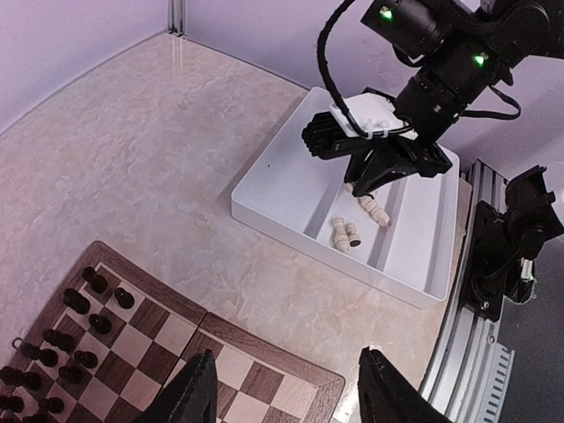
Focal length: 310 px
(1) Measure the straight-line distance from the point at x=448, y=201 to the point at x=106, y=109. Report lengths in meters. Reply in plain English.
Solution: The segment joining the point at x=448, y=201 and the point at x=106, y=109 has a length of 0.548 meters.
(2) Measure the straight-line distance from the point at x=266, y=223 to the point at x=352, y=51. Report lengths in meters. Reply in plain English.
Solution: The segment joining the point at x=266, y=223 and the point at x=352, y=51 has a length of 0.382 meters.
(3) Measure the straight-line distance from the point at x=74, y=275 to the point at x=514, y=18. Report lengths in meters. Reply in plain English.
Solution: The segment joining the point at x=74, y=275 and the point at x=514, y=18 has a length of 0.445 meters.
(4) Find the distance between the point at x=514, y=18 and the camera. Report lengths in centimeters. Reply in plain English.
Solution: The estimated depth of the point at x=514, y=18 from the camera is 15.2 centimeters.
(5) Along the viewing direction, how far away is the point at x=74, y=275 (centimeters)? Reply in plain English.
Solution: In camera coordinates, the point at x=74, y=275 has a depth of 26.1 centimeters.
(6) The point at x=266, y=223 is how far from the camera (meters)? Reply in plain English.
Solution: Looking through the camera, the point at x=266, y=223 is about 0.333 meters away.
